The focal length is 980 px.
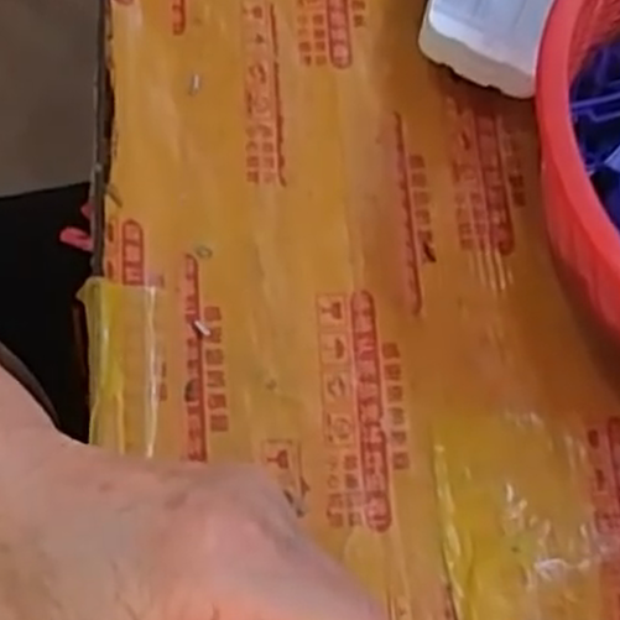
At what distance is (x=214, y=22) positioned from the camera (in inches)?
14.57

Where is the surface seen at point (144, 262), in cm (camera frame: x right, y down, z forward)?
(-5.7, -1.6, 33.3)

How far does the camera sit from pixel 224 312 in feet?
1.099

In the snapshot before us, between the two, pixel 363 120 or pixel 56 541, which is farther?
pixel 363 120

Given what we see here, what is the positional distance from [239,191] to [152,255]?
0.132ft

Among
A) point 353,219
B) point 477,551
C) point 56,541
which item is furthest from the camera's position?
point 353,219

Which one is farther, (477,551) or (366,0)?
(366,0)

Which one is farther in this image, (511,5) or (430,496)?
(511,5)

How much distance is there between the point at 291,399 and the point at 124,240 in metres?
0.078

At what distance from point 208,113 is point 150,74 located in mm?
26

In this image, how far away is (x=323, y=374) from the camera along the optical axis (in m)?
0.331

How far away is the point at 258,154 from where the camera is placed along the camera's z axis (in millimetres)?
356

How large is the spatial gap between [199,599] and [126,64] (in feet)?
0.696

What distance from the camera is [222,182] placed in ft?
1.147

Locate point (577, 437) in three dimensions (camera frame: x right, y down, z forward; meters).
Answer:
(0.090, 0.043, 0.337)

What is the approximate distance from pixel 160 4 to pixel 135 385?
0.498 ft

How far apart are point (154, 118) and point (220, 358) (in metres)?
0.092

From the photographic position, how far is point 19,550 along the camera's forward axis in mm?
223

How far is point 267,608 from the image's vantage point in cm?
22.0

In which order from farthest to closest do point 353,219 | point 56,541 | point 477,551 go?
point 353,219, point 477,551, point 56,541

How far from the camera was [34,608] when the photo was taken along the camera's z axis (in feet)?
0.721

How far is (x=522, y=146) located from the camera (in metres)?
0.377

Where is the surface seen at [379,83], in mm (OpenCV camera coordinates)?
(26, -86, 374)
